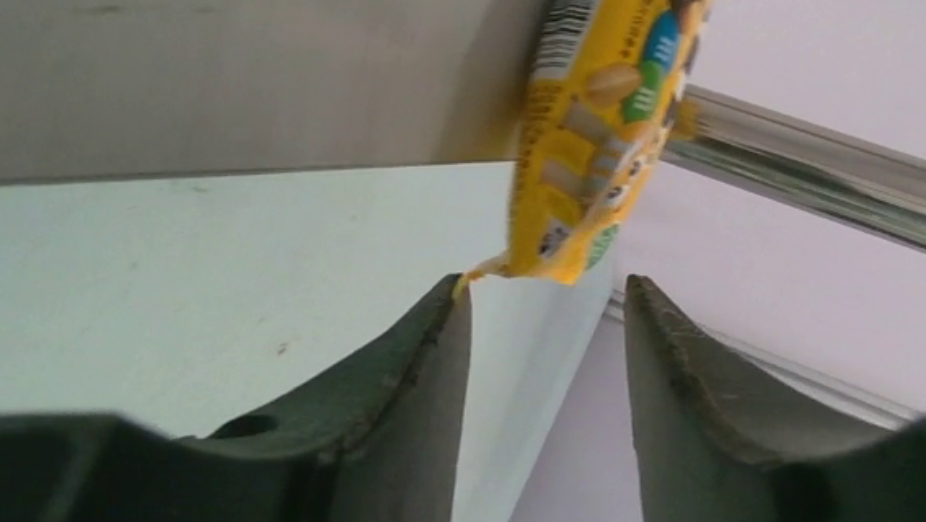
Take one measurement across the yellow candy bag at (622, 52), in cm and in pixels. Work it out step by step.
Real size ≈ 3.3 cm
Opposite edges: (542, 27), (687, 72)
Size in the image = √((687 − 542)² + (72 − 27)²) = 152 px
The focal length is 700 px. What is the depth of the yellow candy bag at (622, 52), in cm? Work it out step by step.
Distance from the camera = focal length × real size ÷ size in the image = 700 × 3.3 ÷ 152 = 15.2 cm
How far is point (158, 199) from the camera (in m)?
0.151
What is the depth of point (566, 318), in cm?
61.7
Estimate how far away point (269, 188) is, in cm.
18.4
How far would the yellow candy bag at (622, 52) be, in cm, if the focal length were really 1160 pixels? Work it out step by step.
Distance from the camera = focal length × real size ÷ size in the image = 1160 × 3.3 ÷ 152 = 25.2 cm
